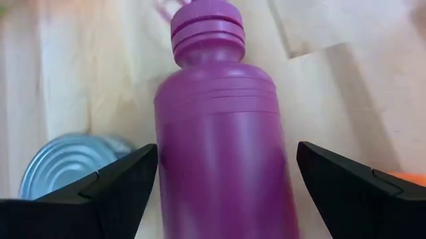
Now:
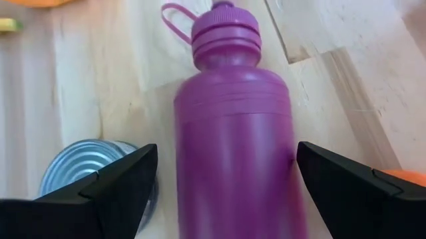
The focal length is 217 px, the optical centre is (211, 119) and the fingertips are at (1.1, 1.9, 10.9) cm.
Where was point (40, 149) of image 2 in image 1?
[23, 143]
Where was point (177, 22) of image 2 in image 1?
[171, 8]
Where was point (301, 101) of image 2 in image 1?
[301, 98]
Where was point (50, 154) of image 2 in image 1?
[33, 148]
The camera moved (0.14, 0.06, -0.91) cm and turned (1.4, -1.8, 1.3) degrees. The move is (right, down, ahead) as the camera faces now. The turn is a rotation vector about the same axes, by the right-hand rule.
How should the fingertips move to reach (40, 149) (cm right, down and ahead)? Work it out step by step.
In image 1: (23, 143)
Lens distortion: small
With the camera's turn undone = (23, 143) rotated by (-1.4, 1.8, -1.3) degrees = (35, 152)
Parallax in x = 35 - 40 = -5 px, too small to triangulate
Estimated depth: about 21.5 cm
Right of the camera: about -17.2 cm
Down from the camera: about 3.0 cm
Offset = (right, down, depth) - fingertips = (-17.2, 3.0, 21.5) - (1.1, 1.9, 10.9) = (-18.3, 1.1, 10.6) cm
Would the fingertips close on that exact spot? no
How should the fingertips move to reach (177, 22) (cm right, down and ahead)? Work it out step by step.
In image 1: (171, 8)
Lens distortion: small
With the camera's turn undone = (171, 8) rotated by (-1.4, 1.8, -1.3) degrees = (176, 16)
Parallax in y = 16 - 22 = -6 px, too small to triangulate
Estimated depth: about 20.6 cm
Right of the camera = (x - centre x) * depth / focal length = (177 - 211) * 20.6 / 217 = -3.2 cm
Down from the camera = (y - centre y) * depth / focal length = (22 - 119) * 20.6 / 217 = -9.2 cm
Offset = (right, down, depth) - fingertips = (-3.2, -9.2, 20.6) - (1.1, 1.9, 10.9) = (-4.3, -11.1, 9.7) cm
Would the fingertips close on that exact spot? no
